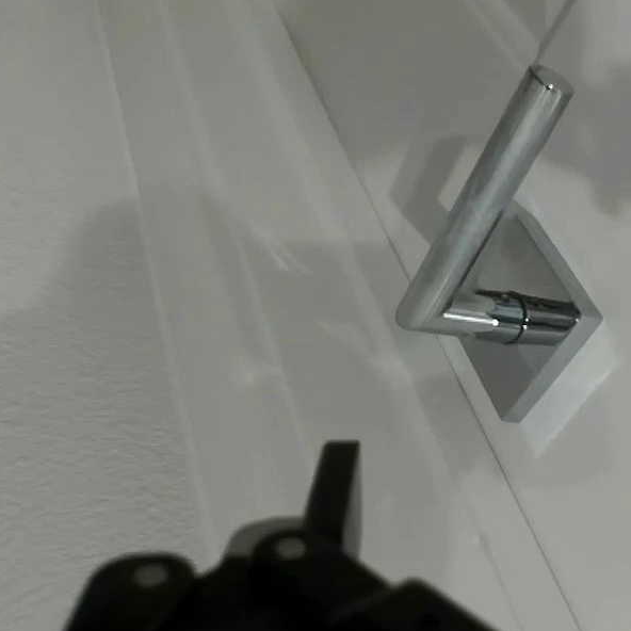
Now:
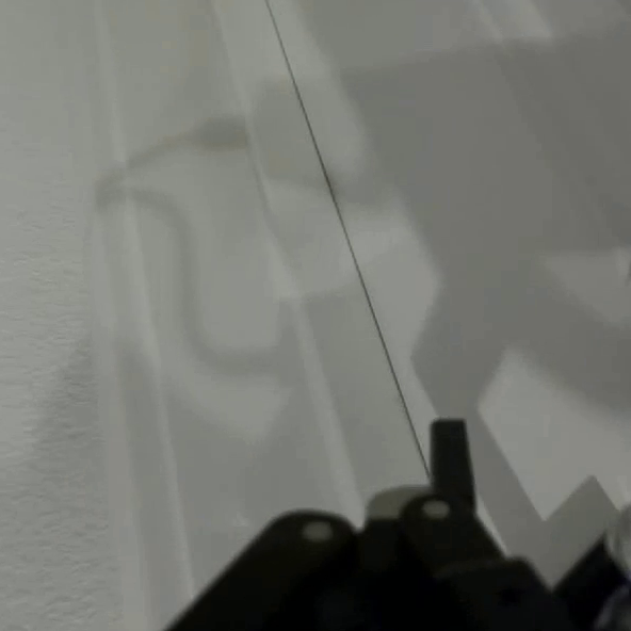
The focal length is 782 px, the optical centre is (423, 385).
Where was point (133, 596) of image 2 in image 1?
[164, 375]
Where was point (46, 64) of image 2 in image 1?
[72, 39]
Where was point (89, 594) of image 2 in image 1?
[131, 370]
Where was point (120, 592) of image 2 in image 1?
[154, 372]
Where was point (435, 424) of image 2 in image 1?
on the gripper
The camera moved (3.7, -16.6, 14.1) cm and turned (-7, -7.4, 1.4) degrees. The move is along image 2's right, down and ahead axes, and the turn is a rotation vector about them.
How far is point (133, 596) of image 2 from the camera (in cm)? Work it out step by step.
Same point in image 1: (164, 375)
Lens distortion: small
Without the rotation = (164, 375) rotated by (7, 7.4, -1.4) degrees = (269, 286)
Shift in y = 286 - 596 = -310 px
Pixels from centre = 286 - 385 = -99 px
Depth = (focal length * move down - pixels from centre * move ahead) / shift = (782 * (-16.6) - (-99) * 14.1) / (-310) = (-12981.2 - (-1395.9)) / (-310) = -11585.3 / (-310) = 37.4 cm
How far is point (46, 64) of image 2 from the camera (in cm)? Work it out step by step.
Same point in image 1: (72, 39)
Lens distortion: small
Without the rotation = (72, 39) rotated by (7, 7.4, -1.4) degrees = (160, -53)
Shift in y = -53 - 64 = -117 px
Pixels from centre = -53 - 385 = -438 px
Depth = (focal length * move down - pixels from centre * move ahead) / shift = (782 * (-16.6) - (-438) * 14.1) / (-117) = (-12981.2 - (-6175.8)) / (-117) = -6805.4 / (-117) = 58.2 cm
